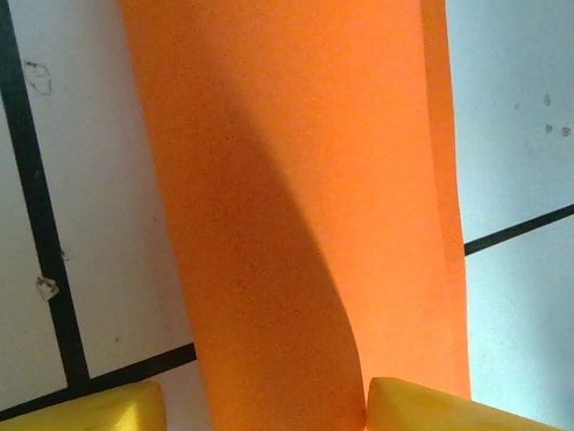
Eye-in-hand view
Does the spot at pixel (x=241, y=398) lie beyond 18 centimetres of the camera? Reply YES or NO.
NO
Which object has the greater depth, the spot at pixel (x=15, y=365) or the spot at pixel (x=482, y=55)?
The spot at pixel (x=482, y=55)
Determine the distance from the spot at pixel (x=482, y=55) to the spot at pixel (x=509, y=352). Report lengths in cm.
Roughly 10 centimetres
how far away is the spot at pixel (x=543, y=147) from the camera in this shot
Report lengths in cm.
Roughly 17 centimetres
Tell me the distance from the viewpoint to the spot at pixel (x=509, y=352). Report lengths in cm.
Roughly 16 centimetres
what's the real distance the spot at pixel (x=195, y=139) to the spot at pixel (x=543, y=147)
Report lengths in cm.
Roughly 13 centimetres
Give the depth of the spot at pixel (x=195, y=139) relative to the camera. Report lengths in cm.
Roughly 8 centimetres
